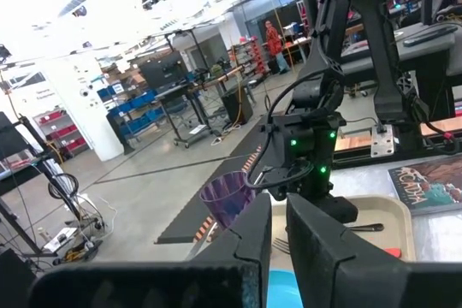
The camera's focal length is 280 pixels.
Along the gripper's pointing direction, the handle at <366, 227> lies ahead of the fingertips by 317mm.
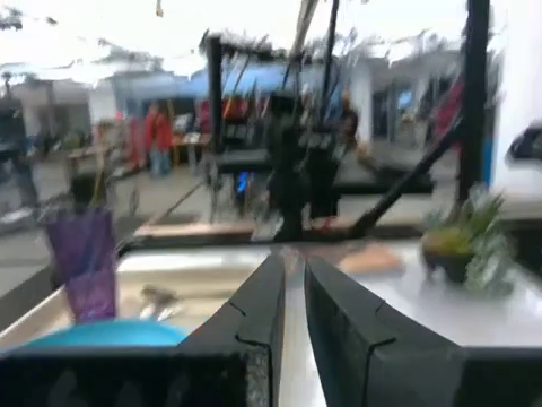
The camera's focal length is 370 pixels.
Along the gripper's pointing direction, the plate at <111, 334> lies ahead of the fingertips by 247mm.
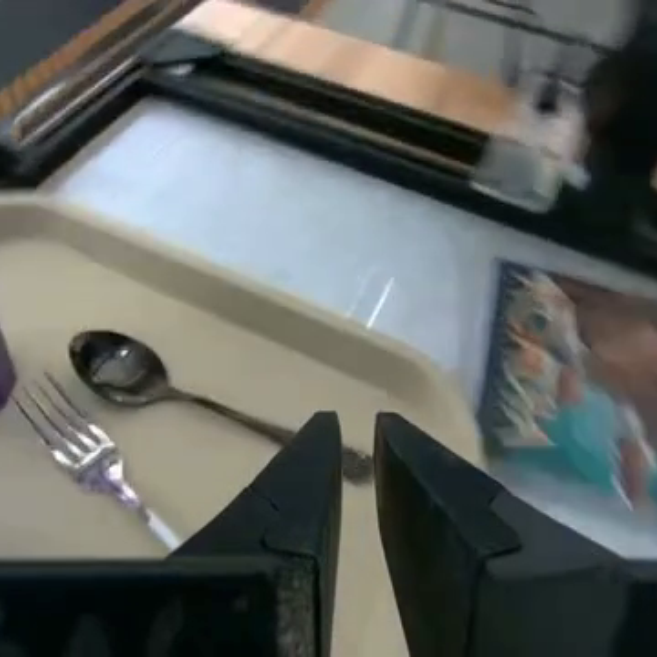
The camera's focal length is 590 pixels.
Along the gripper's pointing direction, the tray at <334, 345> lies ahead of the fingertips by 217mm.
